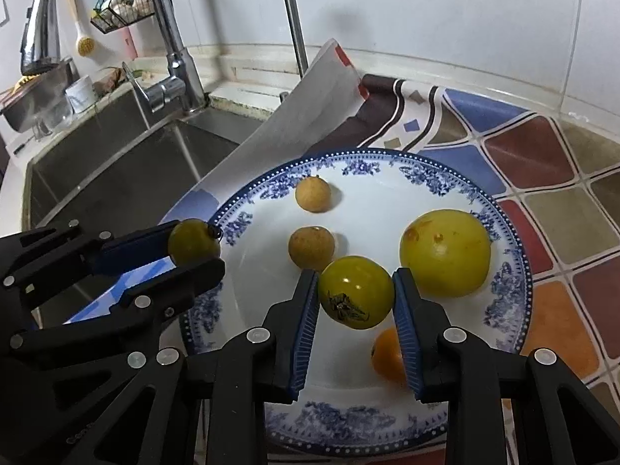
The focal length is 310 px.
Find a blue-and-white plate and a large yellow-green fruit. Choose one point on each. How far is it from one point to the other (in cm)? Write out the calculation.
Blue-and-white plate: pixel (346, 410), depth ≈ 12.0 cm
Large yellow-green fruit: pixel (446, 246), depth ≈ 14.1 cm
Gap across the image ≈ 9.1 cm
Depth gap = 14.1 − 12.0 = 2.1 cm
Straight-line distance = √(gap across the image² + depth gap²) = √(9.1² + 2.1²) = 9.3 cm
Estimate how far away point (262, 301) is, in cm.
17.3
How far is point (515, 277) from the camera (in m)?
0.160
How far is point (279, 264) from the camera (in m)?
0.192
